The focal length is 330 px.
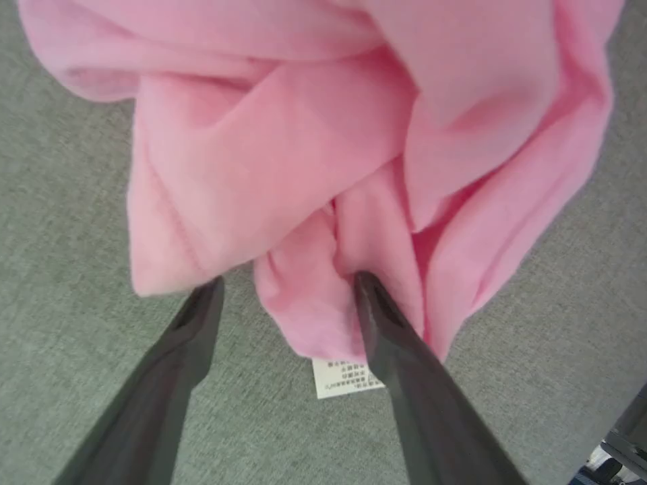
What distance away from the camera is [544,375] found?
0.142 metres

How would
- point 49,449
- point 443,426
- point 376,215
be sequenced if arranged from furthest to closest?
point 49,449, point 376,215, point 443,426

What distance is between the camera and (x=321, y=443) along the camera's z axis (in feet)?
0.421

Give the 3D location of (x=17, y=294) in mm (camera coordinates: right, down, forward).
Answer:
(-113, 19, 112)

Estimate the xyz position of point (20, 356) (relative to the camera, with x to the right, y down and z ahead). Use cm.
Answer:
(-11.4, 4.3, 11.4)

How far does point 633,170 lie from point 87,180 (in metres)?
0.209

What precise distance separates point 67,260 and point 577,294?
19.8 centimetres

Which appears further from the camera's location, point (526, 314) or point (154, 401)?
point (526, 314)

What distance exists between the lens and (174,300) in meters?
0.114

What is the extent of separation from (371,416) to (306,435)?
26mm

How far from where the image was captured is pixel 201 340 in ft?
0.255

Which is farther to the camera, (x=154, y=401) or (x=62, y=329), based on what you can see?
(x=62, y=329)

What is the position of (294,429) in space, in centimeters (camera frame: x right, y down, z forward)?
(-1.1, 7.1, 12.6)

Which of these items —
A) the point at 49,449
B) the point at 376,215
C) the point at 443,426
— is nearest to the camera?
the point at 443,426

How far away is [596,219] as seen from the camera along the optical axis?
5.26 inches

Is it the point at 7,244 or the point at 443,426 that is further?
the point at 7,244

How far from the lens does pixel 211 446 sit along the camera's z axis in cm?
12.2

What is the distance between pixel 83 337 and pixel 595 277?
201mm

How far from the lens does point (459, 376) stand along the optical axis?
0.133m

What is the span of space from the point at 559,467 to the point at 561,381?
4.6 centimetres

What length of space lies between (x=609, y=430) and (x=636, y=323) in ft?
0.177

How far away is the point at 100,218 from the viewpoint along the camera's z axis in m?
0.111

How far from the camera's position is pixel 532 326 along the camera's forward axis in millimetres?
136
